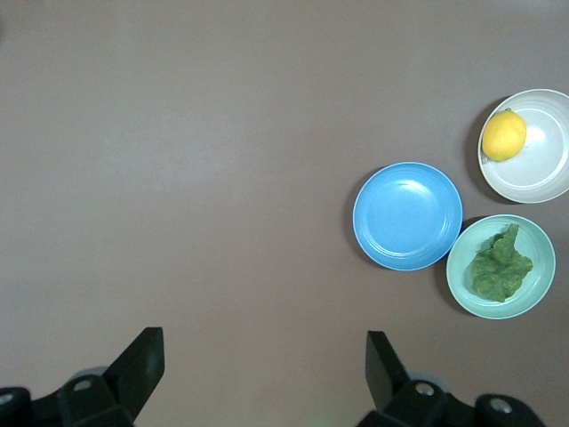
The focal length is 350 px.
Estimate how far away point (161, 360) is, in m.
0.147
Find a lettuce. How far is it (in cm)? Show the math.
Position in the image: (500, 268)
Opposite edges: (485, 248), (521, 284)
Size in the image = sqrt((521 - 485)^2 + (284 - 248)^2) = 51 px
Actual size: about 9.5 cm
Depth = focal length * actual size / size in the image = 350 * 9.5 / 51 = 65.2 cm
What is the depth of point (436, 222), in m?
0.634
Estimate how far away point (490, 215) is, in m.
0.640
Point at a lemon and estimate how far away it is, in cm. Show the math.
Position in the image: (504, 135)
Opposite edges: (485, 126), (523, 145)
Size in the image = sqrt((523 - 485)^2 + (145 - 126)^2) = 42 px
Actual size: about 6.7 cm
Depth = focal length * actual size / size in the image = 350 * 6.7 / 42 = 55.8 cm
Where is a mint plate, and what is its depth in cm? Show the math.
Position in the image: (540, 238)
Opposite edges: (501, 214), (501, 319)
Size in the image = 319 - 214 = 105 px
Actual size: about 19.8 cm
Depth = focal length * actual size / size in the image = 350 * 19.8 / 105 = 66.0 cm
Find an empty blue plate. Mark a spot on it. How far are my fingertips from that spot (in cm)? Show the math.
Where the fingertips would meet: pixel (265, 347), depth: about 16.4 cm
Empty blue plate: pixel (408, 215), depth: about 63.6 cm
Ahead = object depth - fingertip depth = 63.6 - 16.4 = 47.2 cm
Right of the fingertips: about 23.4 cm
Down from the fingertips: about -6.5 cm
Straight-line distance = sqrt(ahead^2 + right^2 + down^2) = sqrt(47.2^2 + 23.4^2 + (-6.5)^2) = 53.1 cm
